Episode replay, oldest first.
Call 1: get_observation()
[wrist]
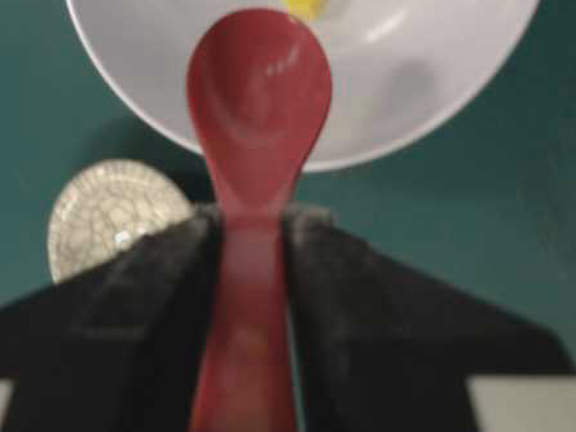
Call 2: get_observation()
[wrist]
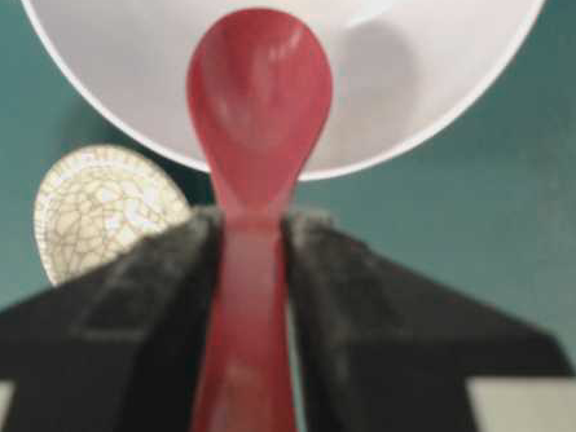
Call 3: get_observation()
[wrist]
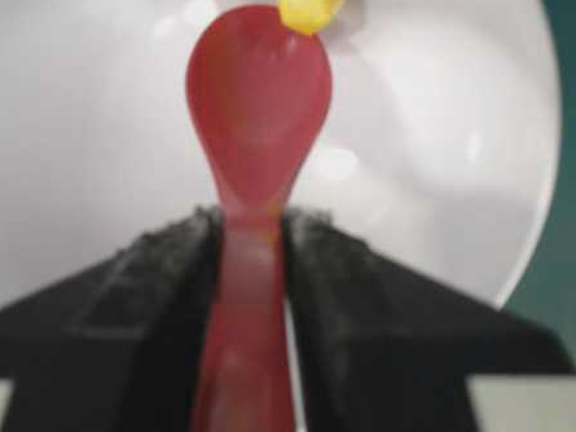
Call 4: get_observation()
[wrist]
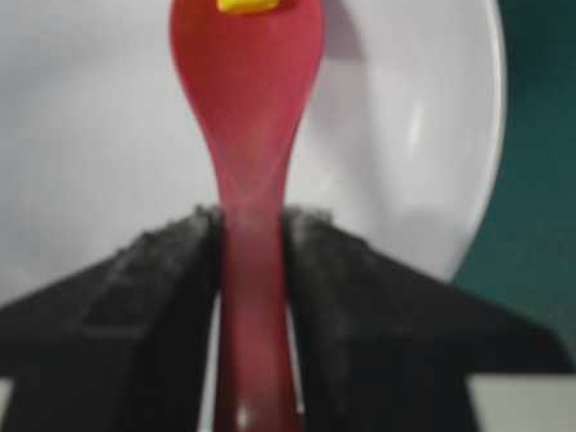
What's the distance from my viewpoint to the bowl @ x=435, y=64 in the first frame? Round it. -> It's roughly 10 inches from the lens.
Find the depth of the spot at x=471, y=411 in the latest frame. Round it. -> I'd estimate 3 inches.
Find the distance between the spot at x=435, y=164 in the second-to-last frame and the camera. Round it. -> It's roughly 9 inches from the lens.
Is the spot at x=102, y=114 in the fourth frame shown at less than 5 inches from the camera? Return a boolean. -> False
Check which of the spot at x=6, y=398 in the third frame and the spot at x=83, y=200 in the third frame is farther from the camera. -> The spot at x=83, y=200 in the third frame, I'd say.
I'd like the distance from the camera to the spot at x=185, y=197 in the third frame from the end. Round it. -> Looks like 12 inches.
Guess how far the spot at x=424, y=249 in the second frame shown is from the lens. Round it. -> Around 12 inches.
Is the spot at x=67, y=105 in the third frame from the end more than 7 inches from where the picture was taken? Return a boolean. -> True
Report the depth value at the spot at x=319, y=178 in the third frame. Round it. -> Roughly 9 inches from the viewpoint.
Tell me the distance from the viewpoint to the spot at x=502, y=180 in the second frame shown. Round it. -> The depth is 11 inches.
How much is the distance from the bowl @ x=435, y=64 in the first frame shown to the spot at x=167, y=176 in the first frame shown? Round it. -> That's roughly 4 inches.
